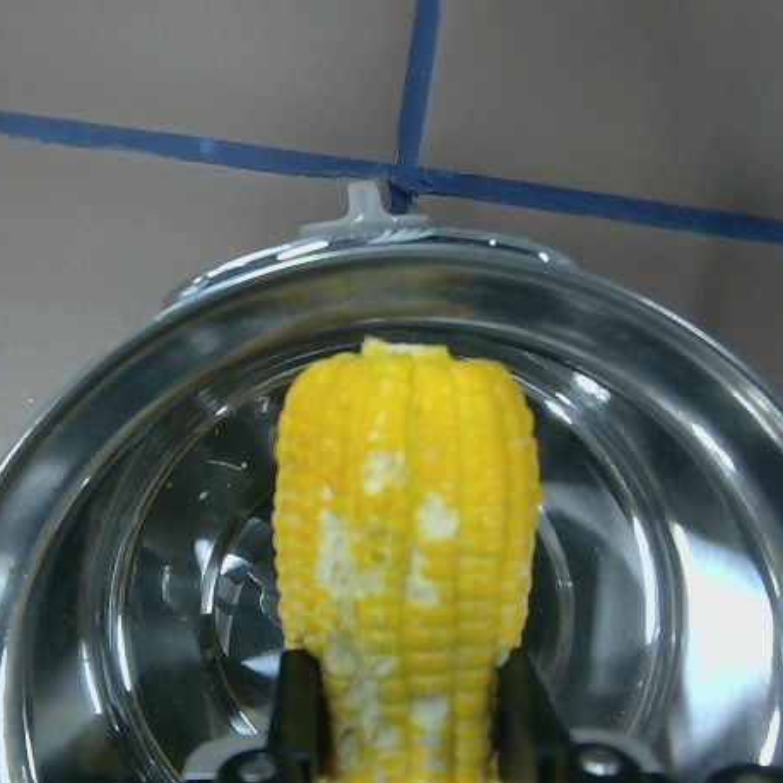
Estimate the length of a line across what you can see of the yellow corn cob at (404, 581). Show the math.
Physical size ≈ 5.2 cm
Opposite edges: (280, 576), (529, 588)
Size in pixels = √((529 - 280)² + (588 - 576)²) = 249 px
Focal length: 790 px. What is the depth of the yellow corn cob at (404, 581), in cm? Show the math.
Distance from the camera = focal length × physical size / size in pixels = 790 × 5.2 / 249 = 16.5 cm
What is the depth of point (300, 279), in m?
0.19
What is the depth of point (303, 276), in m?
0.19
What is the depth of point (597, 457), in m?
0.25
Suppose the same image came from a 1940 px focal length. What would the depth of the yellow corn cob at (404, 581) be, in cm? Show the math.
Distance from the camera = focal length × physical size / size in pixels = 1940 × 5.2 / 249 = 40.5 cm
